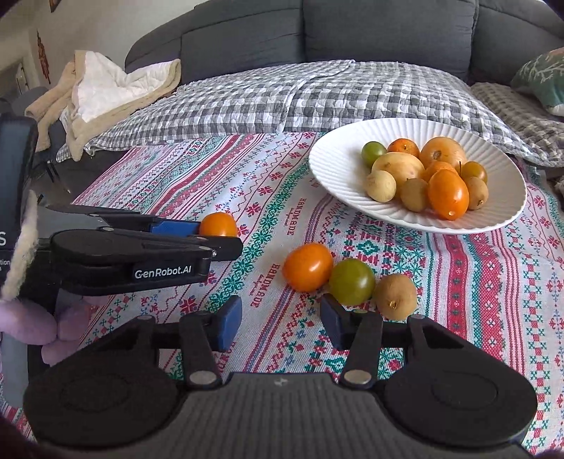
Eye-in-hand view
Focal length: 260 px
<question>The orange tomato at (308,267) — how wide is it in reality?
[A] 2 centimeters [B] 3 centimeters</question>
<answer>B</answer>
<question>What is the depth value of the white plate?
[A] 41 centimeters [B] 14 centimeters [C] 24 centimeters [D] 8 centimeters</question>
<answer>C</answer>
